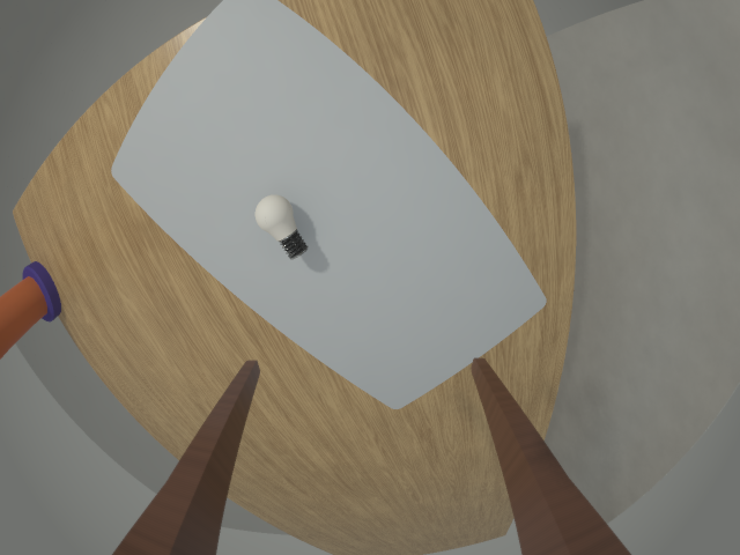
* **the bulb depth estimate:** 191 millimeters
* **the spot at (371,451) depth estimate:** 355 millimeters
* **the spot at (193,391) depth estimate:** 302 millimeters
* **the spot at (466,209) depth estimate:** 213 millimeters
